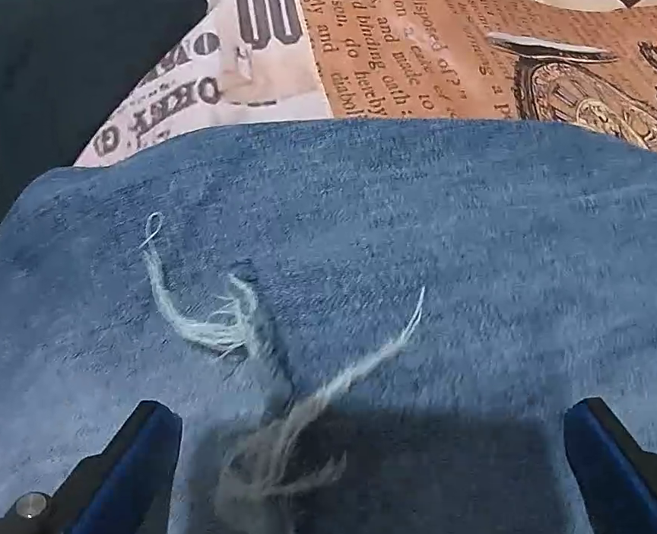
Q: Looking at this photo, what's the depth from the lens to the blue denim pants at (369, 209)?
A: 14.2 centimetres
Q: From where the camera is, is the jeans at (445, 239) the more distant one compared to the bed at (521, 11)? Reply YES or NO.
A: NO
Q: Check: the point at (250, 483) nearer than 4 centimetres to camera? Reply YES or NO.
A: NO
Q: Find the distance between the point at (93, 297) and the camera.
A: 13.6 centimetres
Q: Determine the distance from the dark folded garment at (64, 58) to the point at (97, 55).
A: 4.8 centimetres
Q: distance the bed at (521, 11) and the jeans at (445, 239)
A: 22.2 centimetres
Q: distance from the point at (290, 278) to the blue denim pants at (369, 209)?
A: 3.4 centimetres
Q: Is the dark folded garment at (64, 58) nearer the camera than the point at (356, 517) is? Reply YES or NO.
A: NO
